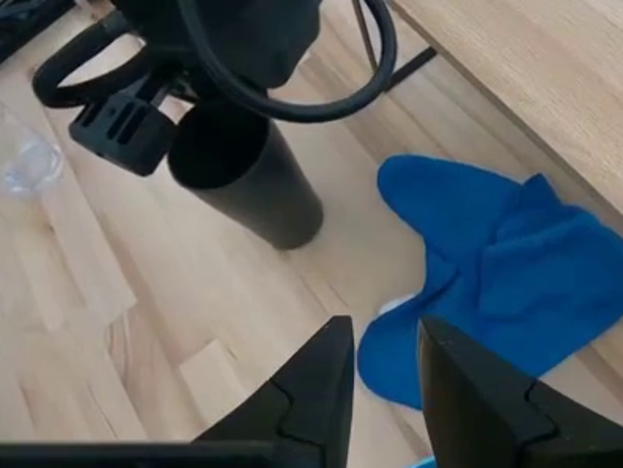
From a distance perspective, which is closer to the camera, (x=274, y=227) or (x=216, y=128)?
(x=216, y=128)

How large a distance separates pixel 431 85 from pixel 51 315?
0.421 m

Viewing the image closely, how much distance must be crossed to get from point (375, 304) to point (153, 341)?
0.656ft

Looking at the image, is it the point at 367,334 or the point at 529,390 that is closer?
the point at 529,390

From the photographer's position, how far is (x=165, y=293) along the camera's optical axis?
0.470 metres

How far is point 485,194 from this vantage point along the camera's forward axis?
0.400 m

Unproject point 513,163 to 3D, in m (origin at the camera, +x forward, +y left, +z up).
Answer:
(0.412, -0.167, 0.058)

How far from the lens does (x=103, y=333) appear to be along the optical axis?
18.79 inches

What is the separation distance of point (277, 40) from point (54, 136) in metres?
0.458

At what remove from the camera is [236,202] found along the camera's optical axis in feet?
1.131

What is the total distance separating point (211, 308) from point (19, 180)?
0.998 ft

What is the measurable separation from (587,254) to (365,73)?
265mm

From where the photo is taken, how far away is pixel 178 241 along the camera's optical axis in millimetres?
487

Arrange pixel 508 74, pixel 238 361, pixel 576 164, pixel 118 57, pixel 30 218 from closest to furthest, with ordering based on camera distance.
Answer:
pixel 576 164
pixel 508 74
pixel 238 361
pixel 30 218
pixel 118 57

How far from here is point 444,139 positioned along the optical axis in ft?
1.446

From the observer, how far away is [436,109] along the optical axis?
1.490 ft

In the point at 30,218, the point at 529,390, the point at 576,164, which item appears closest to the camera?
the point at 529,390

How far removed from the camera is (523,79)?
0.274 meters

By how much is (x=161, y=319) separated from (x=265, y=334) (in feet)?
0.338

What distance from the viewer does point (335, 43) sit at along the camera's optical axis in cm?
51.7

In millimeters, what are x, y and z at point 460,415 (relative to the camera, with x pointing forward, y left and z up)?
(81, -24, -30)

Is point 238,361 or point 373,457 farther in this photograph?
point 238,361

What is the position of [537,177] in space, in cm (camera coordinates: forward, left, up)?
(39.1, -17.8, 4.4)
